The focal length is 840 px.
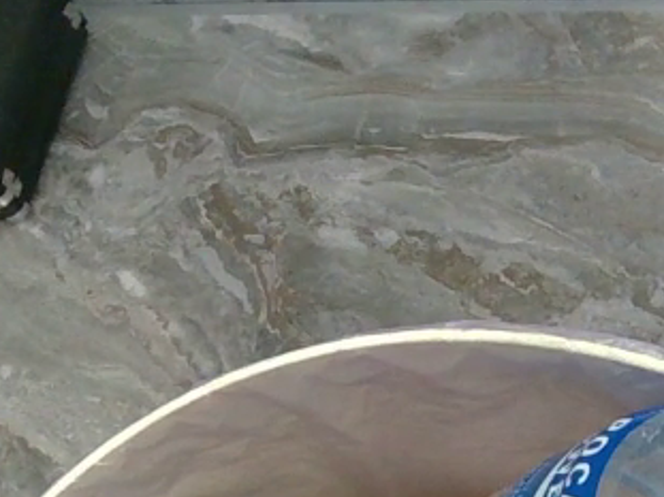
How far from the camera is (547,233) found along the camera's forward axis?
0.532 meters

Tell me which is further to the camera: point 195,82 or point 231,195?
point 195,82

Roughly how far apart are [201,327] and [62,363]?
0.108 m

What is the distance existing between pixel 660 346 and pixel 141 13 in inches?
20.03

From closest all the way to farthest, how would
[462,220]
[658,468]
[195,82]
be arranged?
[658,468] → [462,220] → [195,82]

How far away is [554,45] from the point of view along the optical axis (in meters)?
0.600

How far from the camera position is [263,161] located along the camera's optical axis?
0.620 m

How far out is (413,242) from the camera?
1.813ft

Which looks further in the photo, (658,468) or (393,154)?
(393,154)

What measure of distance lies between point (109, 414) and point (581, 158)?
1.150ft

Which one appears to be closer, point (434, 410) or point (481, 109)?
point (434, 410)

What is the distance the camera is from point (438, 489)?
0.268 meters

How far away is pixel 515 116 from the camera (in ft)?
1.903

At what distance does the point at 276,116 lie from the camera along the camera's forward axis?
0.637 metres

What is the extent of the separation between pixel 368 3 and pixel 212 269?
0.832ft

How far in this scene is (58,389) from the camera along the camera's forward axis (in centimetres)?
56.9

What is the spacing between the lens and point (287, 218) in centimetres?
58.9

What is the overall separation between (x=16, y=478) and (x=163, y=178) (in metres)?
0.247

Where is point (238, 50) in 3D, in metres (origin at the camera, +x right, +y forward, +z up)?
(-0.077, 0.683, 0.160)

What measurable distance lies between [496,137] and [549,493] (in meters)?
0.434

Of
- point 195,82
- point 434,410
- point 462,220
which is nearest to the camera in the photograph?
point 434,410

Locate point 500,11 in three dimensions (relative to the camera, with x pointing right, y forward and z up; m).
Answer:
(0.120, 0.628, 0.170)

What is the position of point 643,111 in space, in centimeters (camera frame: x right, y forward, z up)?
(19.6, 55.6, 8.6)
